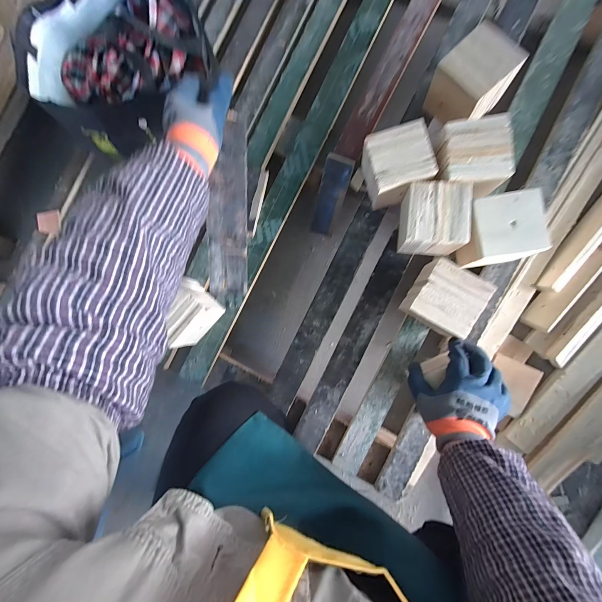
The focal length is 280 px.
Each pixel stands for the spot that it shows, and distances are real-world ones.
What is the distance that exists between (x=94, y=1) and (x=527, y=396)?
103.3 centimetres

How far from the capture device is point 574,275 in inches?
21.77

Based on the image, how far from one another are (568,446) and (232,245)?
738 millimetres

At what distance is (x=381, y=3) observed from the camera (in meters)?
0.55

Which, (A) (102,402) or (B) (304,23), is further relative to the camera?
(B) (304,23)

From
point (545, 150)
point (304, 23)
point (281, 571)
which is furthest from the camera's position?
point (304, 23)

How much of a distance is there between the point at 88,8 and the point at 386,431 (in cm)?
91.8

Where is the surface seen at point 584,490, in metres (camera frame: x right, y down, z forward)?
(0.574, 0.383, 0.561)

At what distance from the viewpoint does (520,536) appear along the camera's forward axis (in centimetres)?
25.7

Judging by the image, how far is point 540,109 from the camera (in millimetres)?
504

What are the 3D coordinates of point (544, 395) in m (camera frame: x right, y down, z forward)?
(0.493, 0.193, 0.563)

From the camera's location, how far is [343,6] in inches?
21.89

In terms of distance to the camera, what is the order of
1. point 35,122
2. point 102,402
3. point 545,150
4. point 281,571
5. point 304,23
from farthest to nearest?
point 35,122 → point 304,23 → point 545,150 → point 102,402 → point 281,571

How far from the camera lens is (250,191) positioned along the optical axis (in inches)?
21.87

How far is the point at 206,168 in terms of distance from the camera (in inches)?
13.20

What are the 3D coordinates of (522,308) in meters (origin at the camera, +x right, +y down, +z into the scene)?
(0.468, 0.015, 0.586)

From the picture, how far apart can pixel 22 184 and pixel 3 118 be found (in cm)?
20.2

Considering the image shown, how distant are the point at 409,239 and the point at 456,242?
69mm

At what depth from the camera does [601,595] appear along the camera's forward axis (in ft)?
0.72

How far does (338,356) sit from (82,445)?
0.41m

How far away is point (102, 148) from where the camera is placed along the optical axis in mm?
456

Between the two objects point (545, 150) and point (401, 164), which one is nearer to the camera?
point (401, 164)

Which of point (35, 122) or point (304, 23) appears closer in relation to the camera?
point (304, 23)
